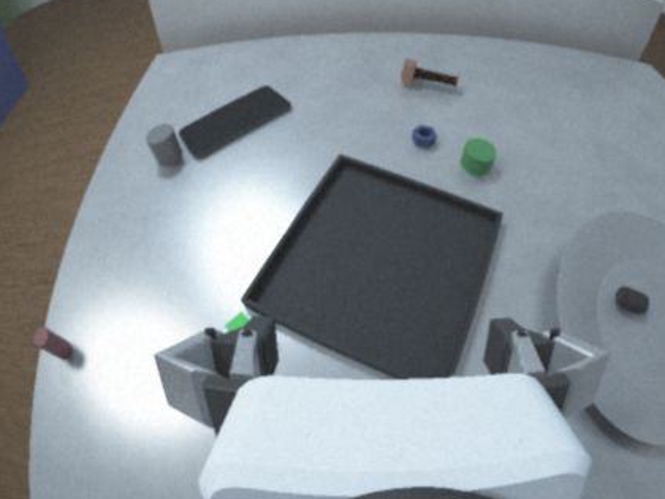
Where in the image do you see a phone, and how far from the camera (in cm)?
(233, 121), 43.7 cm

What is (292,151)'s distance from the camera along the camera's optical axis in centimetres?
41.4

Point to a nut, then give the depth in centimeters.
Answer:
(426, 133), 41.5 centimeters

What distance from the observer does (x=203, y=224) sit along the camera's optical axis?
0.366 m

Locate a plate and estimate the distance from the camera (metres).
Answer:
(659, 346), 0.259 metres

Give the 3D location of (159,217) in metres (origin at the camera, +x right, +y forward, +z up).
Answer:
(-0.190, 0.373, 0.031)

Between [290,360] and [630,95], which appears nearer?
[290,360]

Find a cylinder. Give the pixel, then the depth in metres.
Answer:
(478,157), 0.368 metres

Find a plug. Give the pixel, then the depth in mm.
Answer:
(632, 300), 270 mm

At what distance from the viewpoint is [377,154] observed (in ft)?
1.334

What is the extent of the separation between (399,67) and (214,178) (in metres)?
0.322

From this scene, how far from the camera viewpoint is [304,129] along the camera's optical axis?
434 millimetres

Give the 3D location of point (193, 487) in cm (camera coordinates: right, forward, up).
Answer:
(-11.3, 23.8, -18.7)

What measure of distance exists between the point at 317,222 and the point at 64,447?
335 millimetres

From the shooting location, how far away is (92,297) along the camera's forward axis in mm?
326

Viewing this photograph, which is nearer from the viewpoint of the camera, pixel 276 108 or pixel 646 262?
pixel 646 262

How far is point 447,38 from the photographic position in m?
0.560

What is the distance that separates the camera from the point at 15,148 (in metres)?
1.451

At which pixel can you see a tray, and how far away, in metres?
[380,271], 0.327 metres

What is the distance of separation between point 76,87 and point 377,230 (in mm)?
2253

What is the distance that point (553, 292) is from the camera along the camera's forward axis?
0.307 m

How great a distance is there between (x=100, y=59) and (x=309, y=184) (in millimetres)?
2370

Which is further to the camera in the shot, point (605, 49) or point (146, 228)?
point (605, 49)
